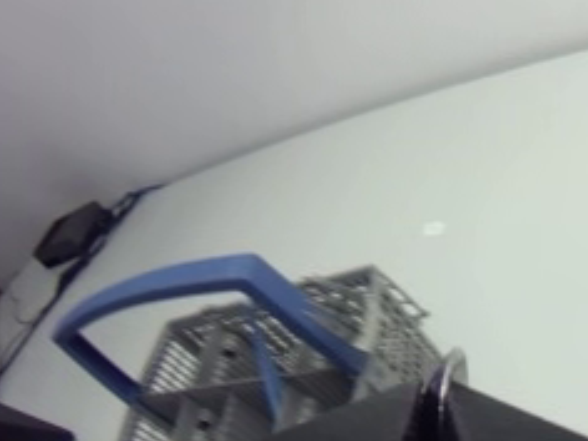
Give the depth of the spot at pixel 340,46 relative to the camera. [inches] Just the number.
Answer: 29.7
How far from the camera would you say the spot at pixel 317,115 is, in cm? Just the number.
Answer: 86.7
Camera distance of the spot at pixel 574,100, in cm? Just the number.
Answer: 53.5
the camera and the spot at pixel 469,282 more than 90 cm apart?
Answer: no
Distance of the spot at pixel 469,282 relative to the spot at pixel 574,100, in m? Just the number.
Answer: 0.246
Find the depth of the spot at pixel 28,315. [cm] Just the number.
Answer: 121.0
